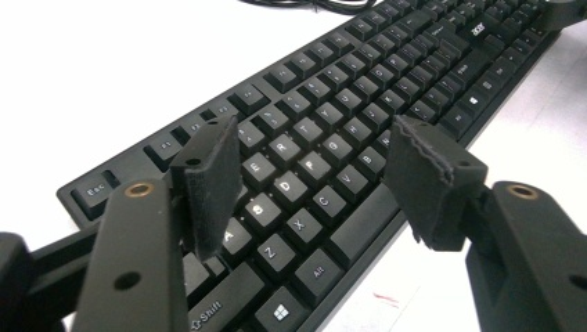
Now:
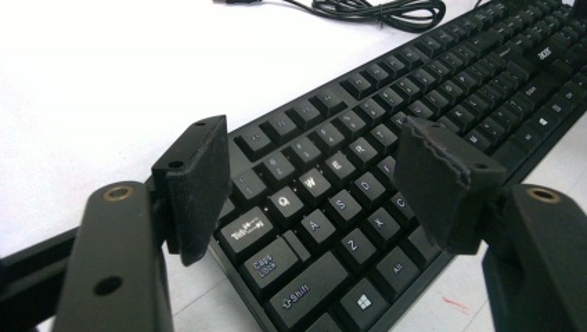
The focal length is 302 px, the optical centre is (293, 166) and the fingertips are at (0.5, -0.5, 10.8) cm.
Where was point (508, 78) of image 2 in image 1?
[441, 57]
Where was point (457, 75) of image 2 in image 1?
[388, 58]
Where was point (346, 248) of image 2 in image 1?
[263, 256]
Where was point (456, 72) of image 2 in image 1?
[387, 55]
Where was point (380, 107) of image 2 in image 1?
[304, 99]
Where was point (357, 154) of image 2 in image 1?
[279, 153]
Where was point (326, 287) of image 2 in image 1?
[239, 302]
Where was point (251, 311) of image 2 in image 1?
out of view
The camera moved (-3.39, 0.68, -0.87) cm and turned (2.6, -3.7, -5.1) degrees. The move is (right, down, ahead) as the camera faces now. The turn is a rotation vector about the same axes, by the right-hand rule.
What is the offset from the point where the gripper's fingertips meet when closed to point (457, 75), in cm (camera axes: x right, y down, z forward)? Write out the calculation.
In image 1: (388, 58)
Lens distortion: small
Corrected for the turn = (388, 58) rotated by (-2.6, 3.7, 5.1) degrees = (417, 81)
Shift in x = 417 - 457 = -40 px
Pixels from centre = 417 - 293 = 124 px
Depth = (focal length * move right - pixels from centre * move ahead) / shift = (302 * (-3.39) - 124 * (-0.87)) / (-40) = (-1023.78 - (-107.88)) / (-40) = -915.9 / (-40) = 22.9 cm
Right of the camera = (x - centre x) * depth / focal length = (457 - 293) * 22.9 / 302 = 12.4 cm
Down from the camera = (y - centre y) * depth / focal length = (75 - 166) * 22.9 / 302 = -6.9 cm
Offset = (right, down, depth) - fingertips = (12.4, -6.9, 22.9) - (0.5, -0.5, 10.8) = (11.9, -6.4, 12.1) cm
Between the fingers? no
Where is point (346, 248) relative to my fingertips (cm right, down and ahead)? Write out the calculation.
In image 1: (263, 256)
Lens distortion: small
Corrected for the turn = (263, 256) rotated by (-2.6, 3.7, 5.1) degrees = (274, 268)
Shift in x = 274 - 346 = -72 px
Pixels from centre = 274 - 293 = -19 px
Depth = (focal length * move right - pixels from centre * move ahead) / shift = (302 * (-3.39) - (-19) * (-0.87)) / (-72) = (-1023.78 - 16.53) / (-72) = -1040.31 / (-72) = 14.4 cm
Right of the camera = (x - centre x) * depth / focal length = (346 - 293) * 14.4 / 302 = 2.5 cm
Down from the camera = (y - centre y) * depth / focal length = (248 - 166) * 14.4 / 302 = 3.9 cm
Offset = (right, down, depth) - fingertips = (2.5, 3.9, 14.4) - (0.5, -0.5, 10.8) = (2.0, 4.4, 3.6) cm
Between the fingers? no
